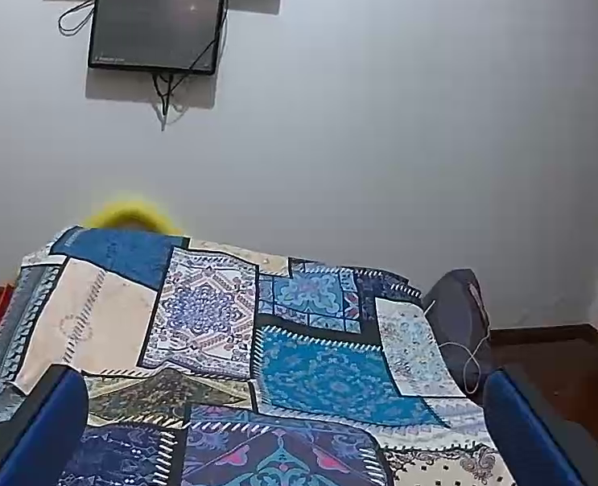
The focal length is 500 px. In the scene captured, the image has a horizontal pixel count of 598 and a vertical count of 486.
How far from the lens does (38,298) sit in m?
0.69

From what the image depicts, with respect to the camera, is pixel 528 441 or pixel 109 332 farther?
pixel 109 332

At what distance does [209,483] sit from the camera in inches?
15.73

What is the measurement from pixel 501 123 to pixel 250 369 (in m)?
1.47

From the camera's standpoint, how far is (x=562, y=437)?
82 millimetres

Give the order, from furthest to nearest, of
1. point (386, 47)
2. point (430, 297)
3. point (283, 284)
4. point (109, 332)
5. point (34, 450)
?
point (430, 297)
point (386, 47)
point (283, 284)
point (109, 332)
point (34, 450)

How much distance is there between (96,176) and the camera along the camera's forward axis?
4.949ft

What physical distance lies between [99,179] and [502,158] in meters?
1.47

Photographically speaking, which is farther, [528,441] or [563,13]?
[563,13]

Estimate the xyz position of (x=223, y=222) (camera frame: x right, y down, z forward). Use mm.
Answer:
(-253, -69, 1646)

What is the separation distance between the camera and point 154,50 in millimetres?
1360

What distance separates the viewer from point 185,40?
1372mm

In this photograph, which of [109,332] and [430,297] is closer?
[109,332]

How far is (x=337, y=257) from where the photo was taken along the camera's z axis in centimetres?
177.0

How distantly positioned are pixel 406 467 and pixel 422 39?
150.3 centimetres

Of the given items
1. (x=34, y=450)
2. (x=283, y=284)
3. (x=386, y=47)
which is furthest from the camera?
(x=386, y=47)

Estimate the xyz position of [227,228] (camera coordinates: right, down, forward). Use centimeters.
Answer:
(-24.1, -5.0, 165.3)

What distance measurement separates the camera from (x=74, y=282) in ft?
2.45

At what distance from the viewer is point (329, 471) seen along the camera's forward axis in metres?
0.44

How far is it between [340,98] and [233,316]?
39.65 inches

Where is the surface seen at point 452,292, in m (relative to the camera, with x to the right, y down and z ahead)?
(0.567, 0.183, 1.758)

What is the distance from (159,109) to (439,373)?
1161 millimetres

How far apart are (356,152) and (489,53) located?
0.65 meters
